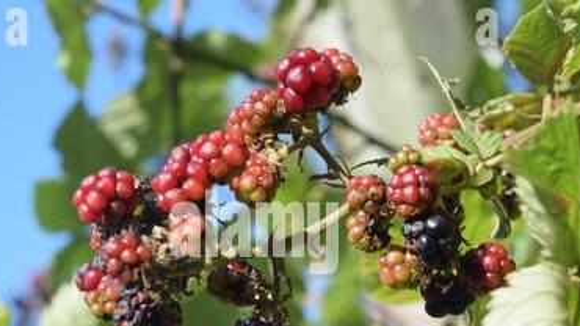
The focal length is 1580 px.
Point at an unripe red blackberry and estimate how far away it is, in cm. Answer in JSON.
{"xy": [181, 179], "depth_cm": 37.3}
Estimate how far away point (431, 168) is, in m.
0.370
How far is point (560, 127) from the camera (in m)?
0.341
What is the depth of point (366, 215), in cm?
37.6
